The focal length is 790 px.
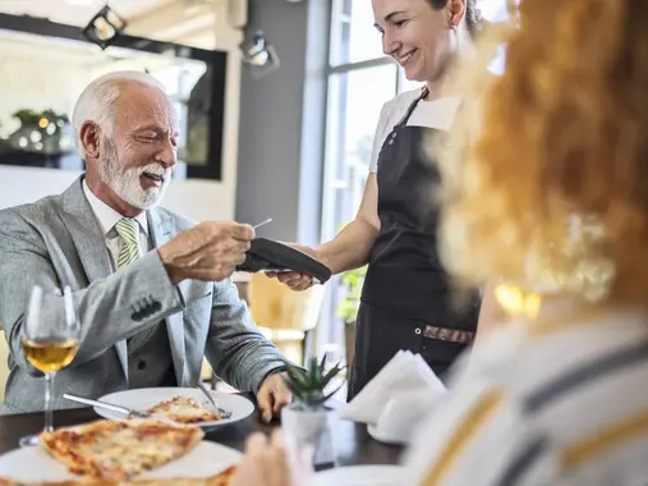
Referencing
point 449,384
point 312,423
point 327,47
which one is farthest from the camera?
point 327,47

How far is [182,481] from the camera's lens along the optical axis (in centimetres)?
103

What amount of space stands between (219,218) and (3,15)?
7.24ft

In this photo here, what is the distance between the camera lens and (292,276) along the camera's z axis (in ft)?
5.93

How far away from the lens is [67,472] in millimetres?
1053

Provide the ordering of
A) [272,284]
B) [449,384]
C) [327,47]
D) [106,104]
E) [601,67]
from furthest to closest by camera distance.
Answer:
[327,47]
[272,284]
[106,104]
[449,384]
[601,67]

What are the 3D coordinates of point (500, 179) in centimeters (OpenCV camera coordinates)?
(14, -5, 62)

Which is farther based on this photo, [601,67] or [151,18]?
[151,18]

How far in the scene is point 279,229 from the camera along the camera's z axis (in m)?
6.15

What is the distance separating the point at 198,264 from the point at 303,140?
4.43 meters

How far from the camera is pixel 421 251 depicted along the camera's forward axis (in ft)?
6.48

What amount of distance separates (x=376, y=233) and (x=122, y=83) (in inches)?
31.1

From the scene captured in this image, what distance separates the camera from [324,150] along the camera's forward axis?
6003 mm

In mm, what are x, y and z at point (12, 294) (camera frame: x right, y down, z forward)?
(-657, 109, 1633)

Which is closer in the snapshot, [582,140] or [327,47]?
[582,140]

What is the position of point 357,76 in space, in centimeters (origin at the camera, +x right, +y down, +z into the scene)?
(24, -123, 582)

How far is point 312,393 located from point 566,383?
0.69m

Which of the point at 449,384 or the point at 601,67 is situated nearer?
the point at 601,67

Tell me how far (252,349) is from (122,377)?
315 mm

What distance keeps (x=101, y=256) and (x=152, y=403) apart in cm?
48

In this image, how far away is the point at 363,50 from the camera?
5755 millimetres

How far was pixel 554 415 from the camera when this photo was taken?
51cm

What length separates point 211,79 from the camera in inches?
251
